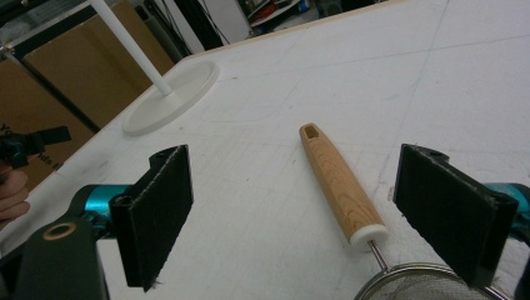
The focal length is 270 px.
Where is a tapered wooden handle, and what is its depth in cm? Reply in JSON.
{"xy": [358, 216], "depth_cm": 14.6}
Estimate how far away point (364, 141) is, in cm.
20.8
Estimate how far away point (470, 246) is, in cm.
6.7
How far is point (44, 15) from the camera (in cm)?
182.3
